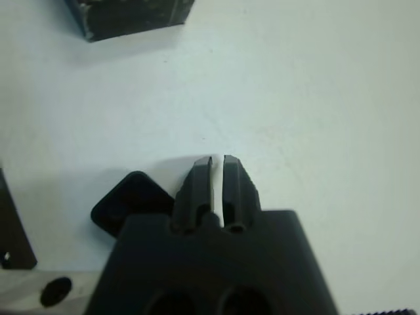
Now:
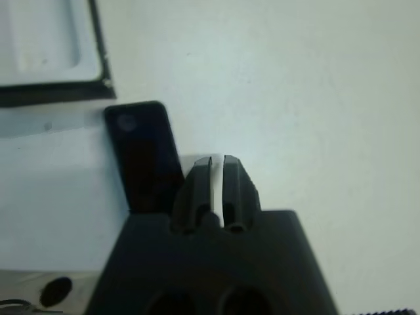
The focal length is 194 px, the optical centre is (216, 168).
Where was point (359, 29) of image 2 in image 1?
[315, 97]
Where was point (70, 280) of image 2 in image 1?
on the gripper
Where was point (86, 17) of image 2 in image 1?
out of view
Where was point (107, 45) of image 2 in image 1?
[16, 202]
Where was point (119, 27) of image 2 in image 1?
[29, 176]
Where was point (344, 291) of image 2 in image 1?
out of view
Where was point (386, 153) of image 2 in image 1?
[349, 214]
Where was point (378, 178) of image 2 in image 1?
[343, 240]
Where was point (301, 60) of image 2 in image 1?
[255, 149]
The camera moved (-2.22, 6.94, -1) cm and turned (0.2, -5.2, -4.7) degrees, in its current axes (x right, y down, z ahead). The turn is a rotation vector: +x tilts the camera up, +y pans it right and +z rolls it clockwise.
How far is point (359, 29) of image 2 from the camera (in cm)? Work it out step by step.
Match in image 1: (315, 97)
Lens distortion: small
With the camera's turn undone = (315, 97) rotated by (-0.2, 5.2, 4.7) degrees = (344, 103)
Shift in y = 103 - 29 = 74 px
Pixels from centre = 103 - 168 = -65 px
Depth = (focal length * move down - pixels from centre * move ahead) / shift = (194 * 6.94 - (-65) * (-1)) / 74 = (1346.36 - 65) / 74 = 1281.36 / 74 = 17.3 cm
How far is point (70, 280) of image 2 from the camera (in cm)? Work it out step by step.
Match in image 1: it moves with the camera, so can't triangulate
Estimated depth ≈ 9.3 cm
